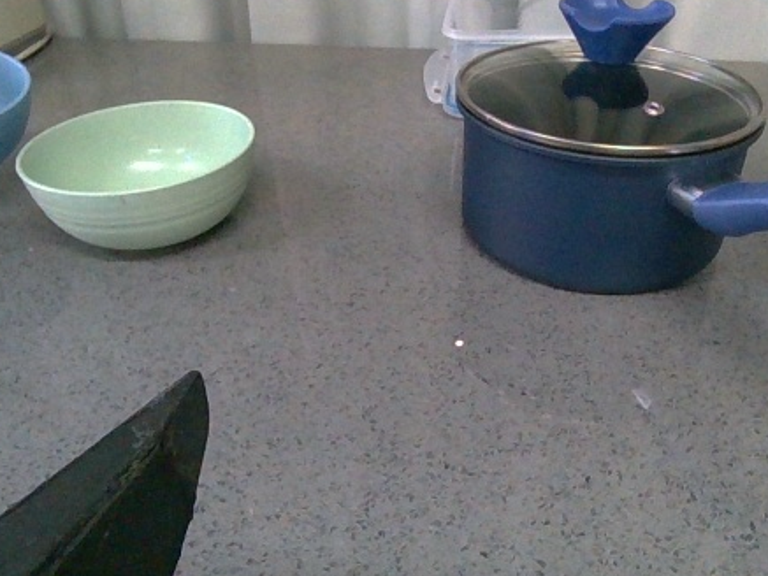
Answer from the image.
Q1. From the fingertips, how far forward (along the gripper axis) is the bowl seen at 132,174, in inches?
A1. About 13.4in.

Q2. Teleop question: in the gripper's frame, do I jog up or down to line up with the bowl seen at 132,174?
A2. Down.

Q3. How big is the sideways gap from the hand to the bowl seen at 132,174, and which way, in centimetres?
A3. Left by 20.1cm.

